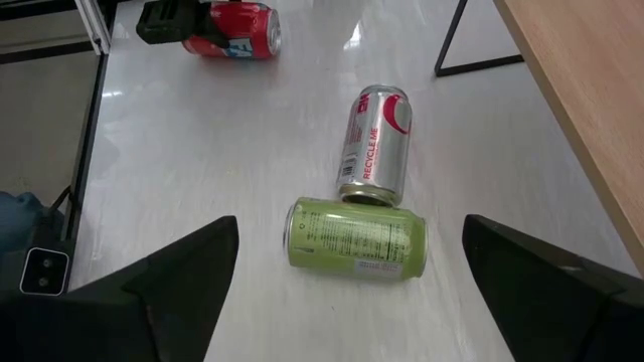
breadth of the green can at (354,239): 6 cm
the silver-and-red can at (369,184) measured width: 6 cm
the green can at (354,239) longest dimension: 12 cm
